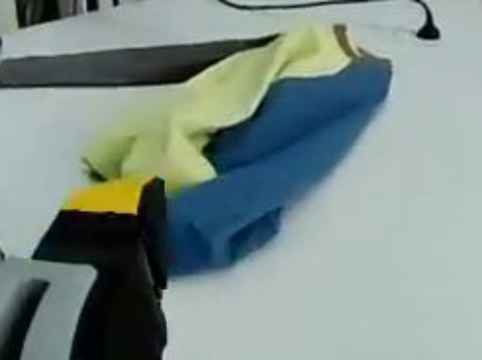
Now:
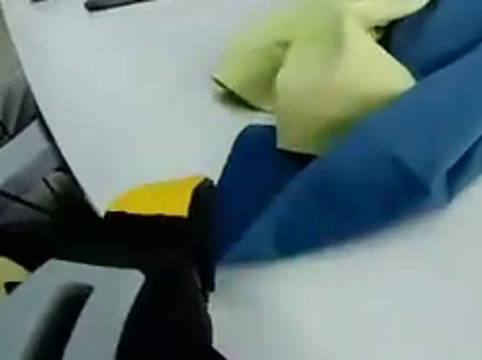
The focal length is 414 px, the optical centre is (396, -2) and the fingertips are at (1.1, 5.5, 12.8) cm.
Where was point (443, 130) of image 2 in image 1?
[232, 209]
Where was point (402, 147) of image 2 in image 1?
[197, 219]
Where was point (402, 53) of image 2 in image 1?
[216, 154]
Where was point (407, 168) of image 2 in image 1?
[198, 233]
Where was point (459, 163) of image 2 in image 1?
[241, 233]
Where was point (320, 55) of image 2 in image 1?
[153, 150]
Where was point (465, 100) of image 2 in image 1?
[251, 191]
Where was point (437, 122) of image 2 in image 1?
[229, 204]
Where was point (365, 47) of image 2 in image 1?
[182, 149]
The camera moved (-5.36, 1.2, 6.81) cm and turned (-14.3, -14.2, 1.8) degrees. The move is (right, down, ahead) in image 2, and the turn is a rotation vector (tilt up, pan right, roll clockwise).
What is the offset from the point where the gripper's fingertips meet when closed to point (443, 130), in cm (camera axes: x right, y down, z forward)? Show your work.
Same point in image 1: (232, 209)
Lens distortion: too large to triangulate
Depth ≈ 15.5 cm
Right of the camera ≈ 1.9 cm
Down from the camera ≈ 5.2 cm
Offset = (right, down, depth) − fingertips = (1.9, 5.2, 15.5) − (1.1, 5.5, 12.8) = (0.8, -0.3, 2.7) cm
Between the fingers? no
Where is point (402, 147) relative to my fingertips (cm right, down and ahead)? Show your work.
Same point in image 1: (197, 219)
Lens distortion: too large to triangulate
Depth ≈ 14.7 cm
Right of the camera ≈ 0.2 cm
Down from the camera ≈ 5.6 cm
Offset = (right, down, depth) − fingertips = (0.2, 5.6, 14.7) − (1.1, 5.5, 12.8) = (-0.9, 0.1, 1.9) cm
Between the fingers? no
